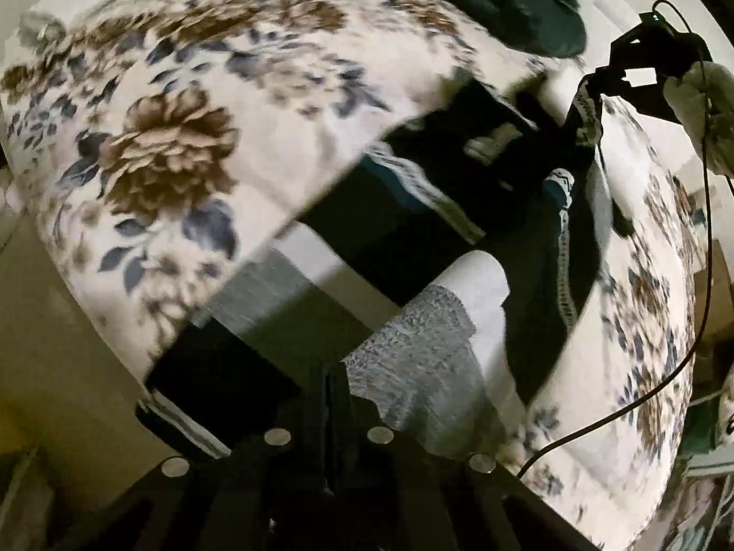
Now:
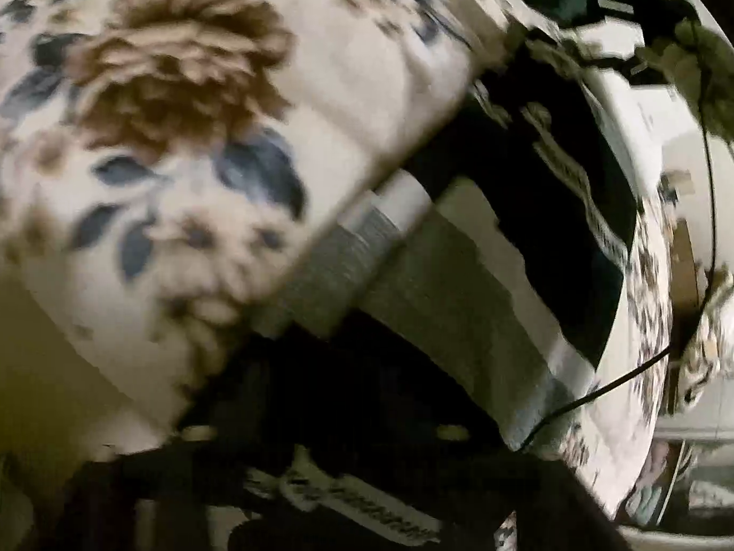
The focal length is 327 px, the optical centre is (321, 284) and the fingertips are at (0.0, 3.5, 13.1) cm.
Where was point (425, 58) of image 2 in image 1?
[336, 130]
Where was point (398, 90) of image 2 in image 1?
[310, 160]
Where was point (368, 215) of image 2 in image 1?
[270, 254]
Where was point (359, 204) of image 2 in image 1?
[266, 247]
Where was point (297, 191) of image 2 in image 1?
[231, 240]
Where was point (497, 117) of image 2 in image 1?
[393, 167]
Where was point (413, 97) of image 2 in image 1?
[321, 164]
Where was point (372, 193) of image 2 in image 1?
[275, 239]
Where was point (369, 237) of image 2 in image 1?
[270, 268]
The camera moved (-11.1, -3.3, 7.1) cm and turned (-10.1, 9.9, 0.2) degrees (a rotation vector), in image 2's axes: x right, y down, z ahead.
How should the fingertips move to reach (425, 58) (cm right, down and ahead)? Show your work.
Same point in image 1: (336, 130)
Lens distortion: too large to triangulate
Depth by eye ~ 19.0 cm
Right of the camera ~ 7.7 cm
Down from the camera ~ -16.7 cm
From the fingertips = (right, down, depth) - fingertips = (7.7, -16.7, 19.0) - (0.0, 3.5, 13.1) = (7.7, -20.2, 5.9) cm
Is that point where the fingertips would close? no
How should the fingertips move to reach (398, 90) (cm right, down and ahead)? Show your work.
Same point in image 1: (310, 160)
Lens distortion: too large to triangulate
Depth by eye ~ 18.7 cm
Right of the camera ~ 5.2 cm
Down from the camera ~ -13.0 cm
From the fingertips = (right, down, depth) - fingertips = (5.2, -13.0, 18.7) - (0.0, 3.5, 13.1) = (5.2, -16.5, 5.6) cm
Is that point where the fingertips would close? no
